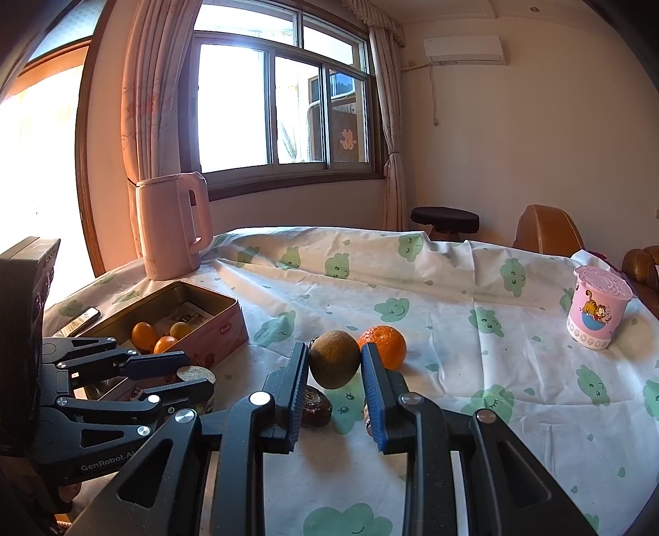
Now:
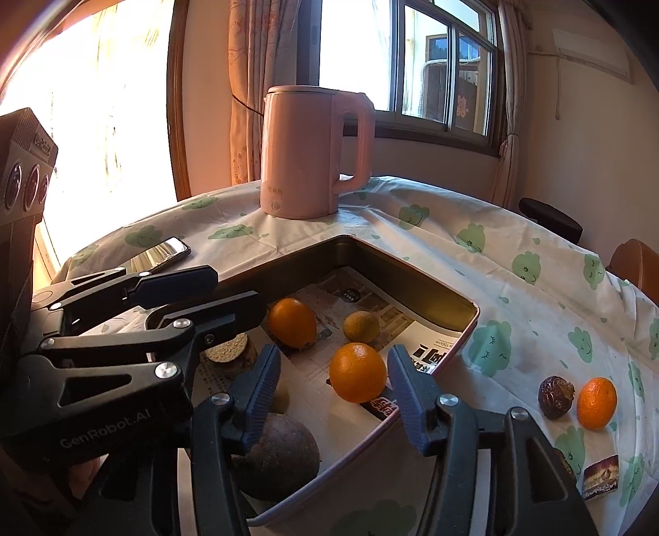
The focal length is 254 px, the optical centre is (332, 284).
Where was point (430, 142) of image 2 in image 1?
[310, 184]
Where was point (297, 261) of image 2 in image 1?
[149, 302]
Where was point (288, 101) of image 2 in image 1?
[149, 192]
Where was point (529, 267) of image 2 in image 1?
[339, 265]
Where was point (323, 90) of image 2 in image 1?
[170, 177]
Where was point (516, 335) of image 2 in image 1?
[299, 317]
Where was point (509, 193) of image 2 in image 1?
[401, 208]
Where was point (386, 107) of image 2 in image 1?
[265, 161]
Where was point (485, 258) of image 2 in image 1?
[298, 270]
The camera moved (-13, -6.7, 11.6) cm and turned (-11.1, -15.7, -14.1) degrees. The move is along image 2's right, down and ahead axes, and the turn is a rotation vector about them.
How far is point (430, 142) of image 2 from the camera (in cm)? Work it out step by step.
Match in image 1: (310, 184)
Lens distortion: too large to triangulate
Depth ~ 129.9 cm
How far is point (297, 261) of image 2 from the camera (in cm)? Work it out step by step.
Match in image 1: (149, 302)
Lens distortion: too large to triangulate
Depth ~ 22.0 cm
